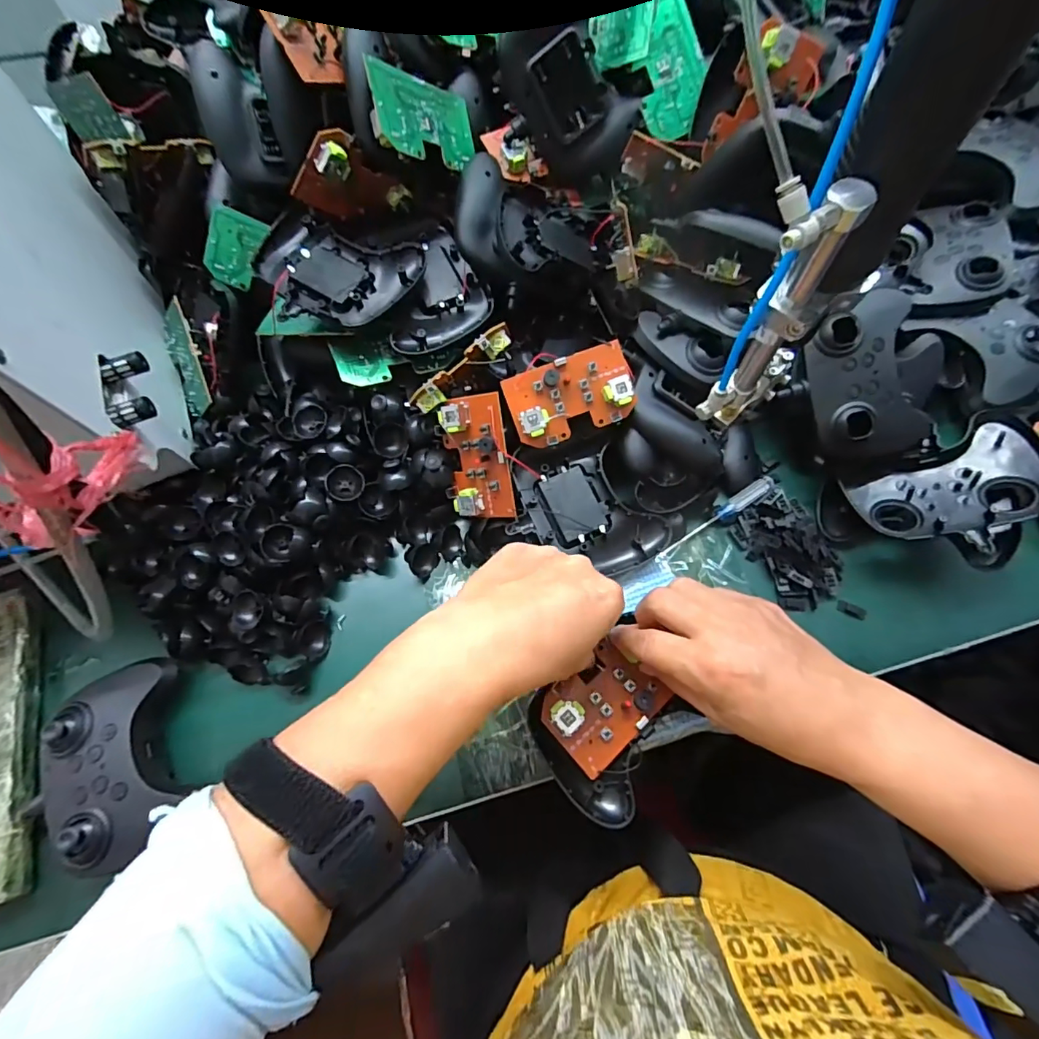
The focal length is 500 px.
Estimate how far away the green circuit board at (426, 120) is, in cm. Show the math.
Endpoints: (365, 56), (461, 171)
Actual size ≈ 10.9 cm
Apparent size = √((461 - 365)² + (171 - 56)²) = 150 px
Depth = focal length × actual size / apparent size = 500 × 10.9 / 150 = 36.3 cm
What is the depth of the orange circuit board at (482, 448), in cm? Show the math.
Endpoints: (467, 396), (486, 518)
Actual size ≈ 9.2 cm
Apparent size = √((486 - 467)² + (518 - 396)²) = 123 px
Depth = focal length × actual size / apparent size = 500 × 9.2 / 123 = 37.4 cm
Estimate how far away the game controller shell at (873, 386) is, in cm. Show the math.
Endpoints: (874, 288), (874, 464)
Actual size ≈ 13.4 cm
Apparent size = 464 - 288 = 176 px
Depth = focal length × actual size / apparent size = 500 × 13.4 / 176 = 38.1 cm
